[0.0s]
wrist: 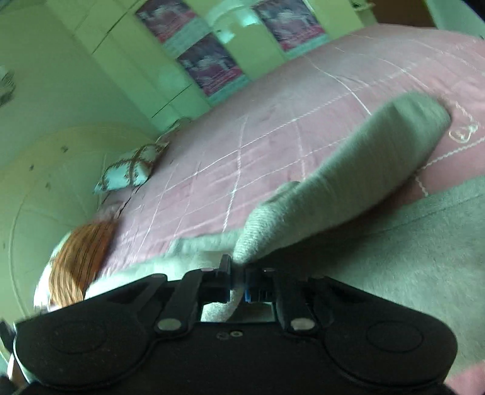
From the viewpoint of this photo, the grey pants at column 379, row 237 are 18.0cm away.
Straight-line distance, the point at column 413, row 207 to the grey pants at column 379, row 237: 4.7cm.
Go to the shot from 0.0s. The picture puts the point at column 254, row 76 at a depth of 157.7cm.
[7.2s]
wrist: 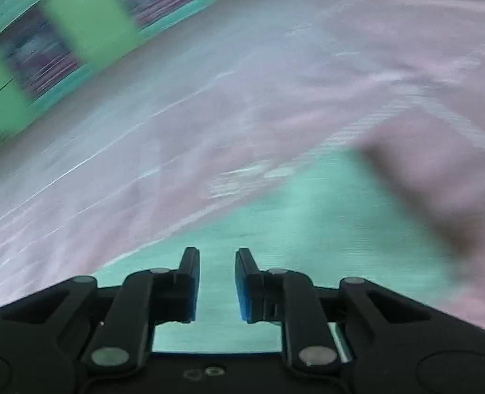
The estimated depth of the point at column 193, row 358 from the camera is 6.2cm.
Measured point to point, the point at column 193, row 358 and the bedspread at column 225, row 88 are 46.1cm apart.
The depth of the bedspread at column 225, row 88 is 48.4cm.
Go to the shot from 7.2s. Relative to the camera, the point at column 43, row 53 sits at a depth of 156.3cm.
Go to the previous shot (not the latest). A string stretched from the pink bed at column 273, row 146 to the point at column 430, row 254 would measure 37.4cm.
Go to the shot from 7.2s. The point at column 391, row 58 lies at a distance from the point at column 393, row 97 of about 8.4cm.
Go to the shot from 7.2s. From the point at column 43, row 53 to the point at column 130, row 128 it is 147.3cm.
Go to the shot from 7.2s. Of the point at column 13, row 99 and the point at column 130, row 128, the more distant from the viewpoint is the point at column 13, row 99.
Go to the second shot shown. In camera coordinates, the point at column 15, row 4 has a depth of 135.8cm.
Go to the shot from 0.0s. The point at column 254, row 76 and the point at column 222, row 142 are 124.1cm apart.
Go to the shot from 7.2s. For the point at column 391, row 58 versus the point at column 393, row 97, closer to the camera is the point at column 393, row 97.
